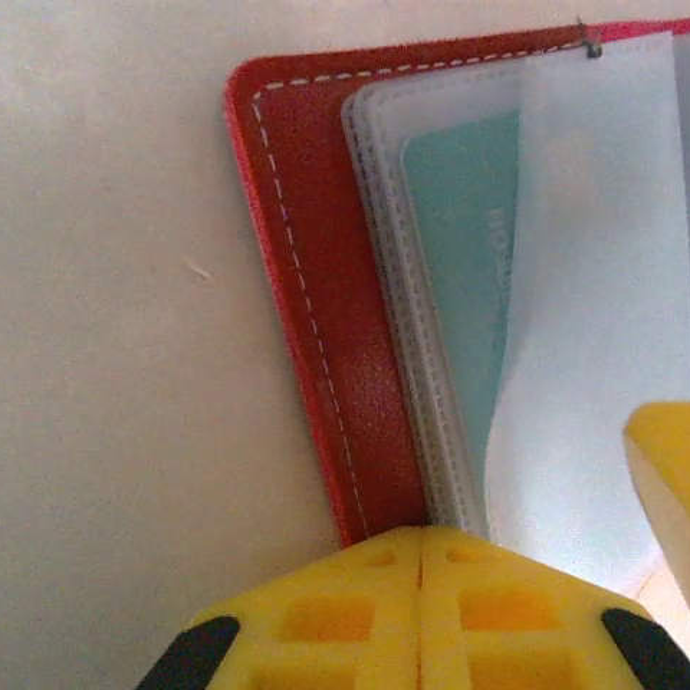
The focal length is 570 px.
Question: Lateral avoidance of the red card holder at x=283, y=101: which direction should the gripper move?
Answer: right

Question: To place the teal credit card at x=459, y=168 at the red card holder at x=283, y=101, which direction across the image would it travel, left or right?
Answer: left

